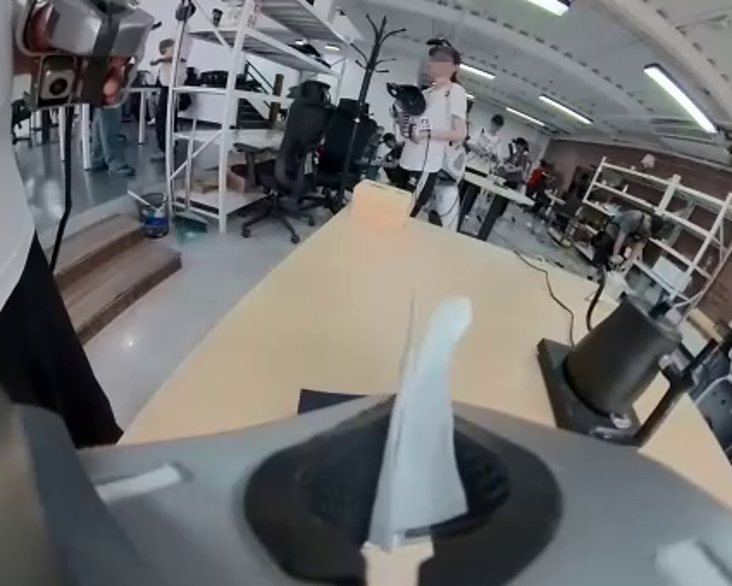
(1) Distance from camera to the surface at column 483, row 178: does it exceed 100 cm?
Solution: Yep
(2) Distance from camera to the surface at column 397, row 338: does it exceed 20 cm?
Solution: Yep
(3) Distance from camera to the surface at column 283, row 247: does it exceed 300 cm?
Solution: Nope
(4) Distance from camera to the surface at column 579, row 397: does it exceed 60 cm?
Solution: Nope
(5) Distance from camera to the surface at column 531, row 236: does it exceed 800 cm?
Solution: Nope
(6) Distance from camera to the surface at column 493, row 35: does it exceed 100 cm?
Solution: Yep
